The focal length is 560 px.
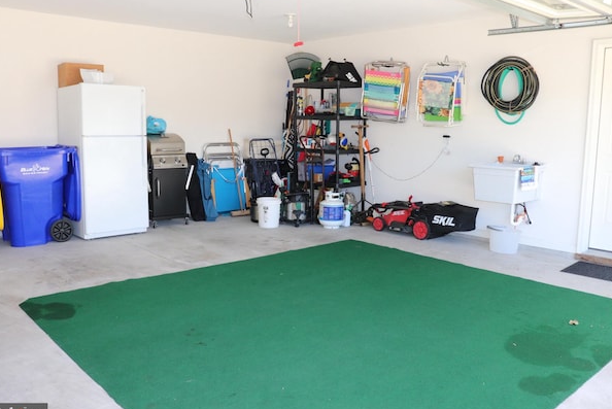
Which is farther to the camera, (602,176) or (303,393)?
(602,176)

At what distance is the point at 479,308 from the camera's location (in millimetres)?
4384

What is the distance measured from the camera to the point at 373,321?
4.06 meters

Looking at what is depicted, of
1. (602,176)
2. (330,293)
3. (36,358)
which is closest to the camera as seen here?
(36,358)

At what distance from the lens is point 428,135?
7496 mm

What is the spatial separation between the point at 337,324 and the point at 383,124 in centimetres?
454

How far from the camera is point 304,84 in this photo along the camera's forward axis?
7838 millimetres

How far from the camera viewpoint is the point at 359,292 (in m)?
4.77

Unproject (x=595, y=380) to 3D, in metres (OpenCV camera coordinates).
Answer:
(1.66, 1.01, 3.20)

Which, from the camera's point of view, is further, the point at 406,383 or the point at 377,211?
the point at 377,211

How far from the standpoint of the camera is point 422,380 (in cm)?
314

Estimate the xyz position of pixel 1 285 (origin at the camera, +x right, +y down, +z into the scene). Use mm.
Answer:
(-2608, 697, 4767)

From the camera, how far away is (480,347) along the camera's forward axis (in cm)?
363

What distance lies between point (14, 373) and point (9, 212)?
138 inches

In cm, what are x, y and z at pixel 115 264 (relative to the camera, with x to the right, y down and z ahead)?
(-189, 60, 554)

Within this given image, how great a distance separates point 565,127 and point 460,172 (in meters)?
1.42

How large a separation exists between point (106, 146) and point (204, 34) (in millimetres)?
2641

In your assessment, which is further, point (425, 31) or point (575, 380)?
point (425, 31)

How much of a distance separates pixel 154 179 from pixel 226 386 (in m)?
4.77

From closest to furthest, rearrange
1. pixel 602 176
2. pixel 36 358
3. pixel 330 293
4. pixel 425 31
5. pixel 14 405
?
pixel 14 405 → pixel 36 358 → pixel 330 293 → pixel 602 176 → pixel 425 31

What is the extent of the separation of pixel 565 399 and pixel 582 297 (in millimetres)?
2018

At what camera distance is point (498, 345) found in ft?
12.0

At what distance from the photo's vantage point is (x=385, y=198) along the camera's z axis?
8133 millimetres
